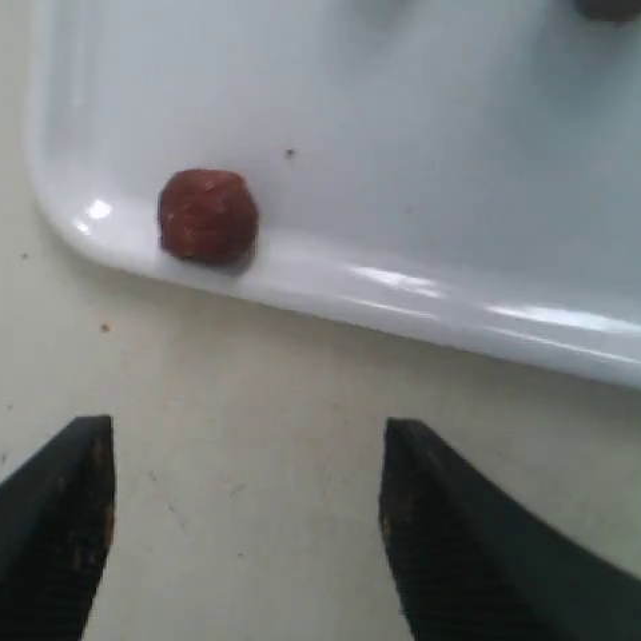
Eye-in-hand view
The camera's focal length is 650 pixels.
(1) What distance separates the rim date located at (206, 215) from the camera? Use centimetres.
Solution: ~17.0 cm
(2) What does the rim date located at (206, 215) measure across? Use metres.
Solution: ~0.027 m
